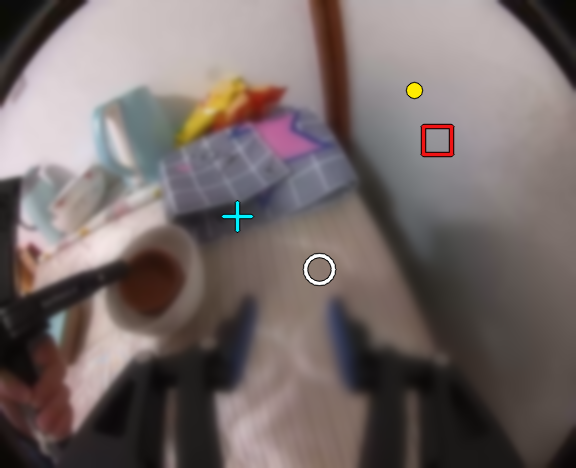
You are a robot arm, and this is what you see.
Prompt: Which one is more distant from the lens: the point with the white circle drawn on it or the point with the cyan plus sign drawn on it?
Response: the point with the cyan plus sign drawn on it

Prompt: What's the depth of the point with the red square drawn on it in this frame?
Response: 8.7 in

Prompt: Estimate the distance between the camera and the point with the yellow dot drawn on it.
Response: 8.5 in

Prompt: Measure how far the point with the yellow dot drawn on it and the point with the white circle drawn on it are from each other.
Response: 10.9 in

